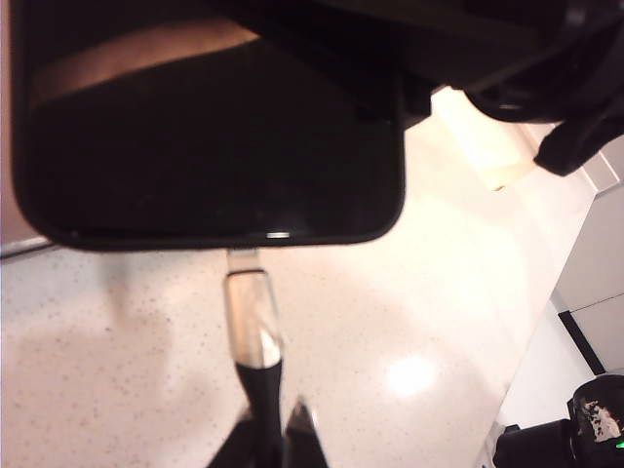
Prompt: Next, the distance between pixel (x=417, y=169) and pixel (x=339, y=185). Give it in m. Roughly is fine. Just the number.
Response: 0.35

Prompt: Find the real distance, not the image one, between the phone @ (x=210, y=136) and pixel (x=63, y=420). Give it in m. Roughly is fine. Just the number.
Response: 0.11

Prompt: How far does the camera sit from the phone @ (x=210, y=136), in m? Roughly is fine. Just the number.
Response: 0.09

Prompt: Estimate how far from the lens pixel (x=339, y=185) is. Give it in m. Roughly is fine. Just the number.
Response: 0.10

